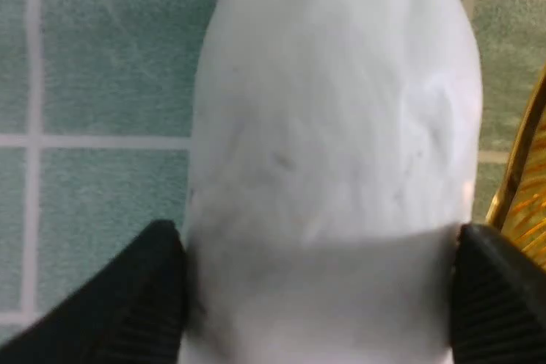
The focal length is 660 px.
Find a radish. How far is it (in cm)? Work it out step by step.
Position in the image: (337, 115)
Edges: (195, 92), (480, 109)
Span in pixels = √((480 - 195)² + (109 - 92)²) = 286 px
True span ≈ 4.6 cm
Distance from the camera = focal length · true span / span in pixels = 660 · 4.6 / 286 = 10.6 cm
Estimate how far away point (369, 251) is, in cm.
10.1
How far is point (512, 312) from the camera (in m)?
0.09
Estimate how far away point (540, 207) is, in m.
0.15
